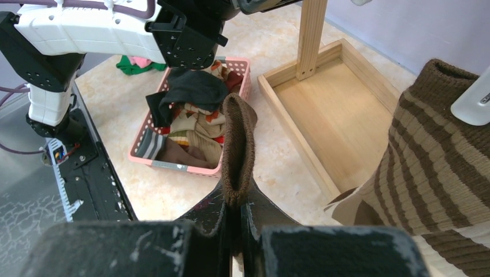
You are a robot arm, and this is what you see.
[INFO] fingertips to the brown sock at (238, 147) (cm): 3.8
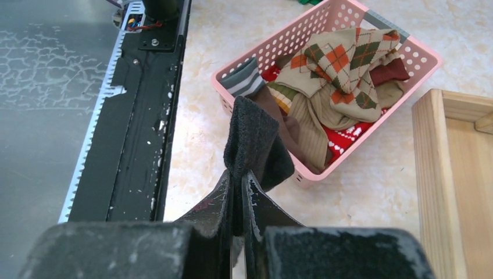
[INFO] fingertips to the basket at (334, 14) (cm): 42.9
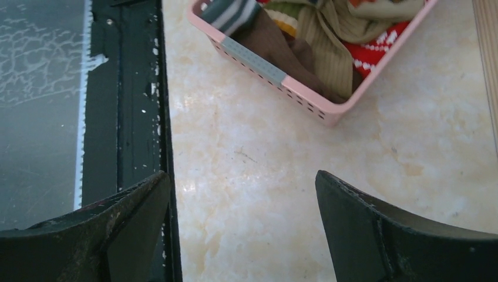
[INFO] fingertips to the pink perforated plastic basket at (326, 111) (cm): 11.4
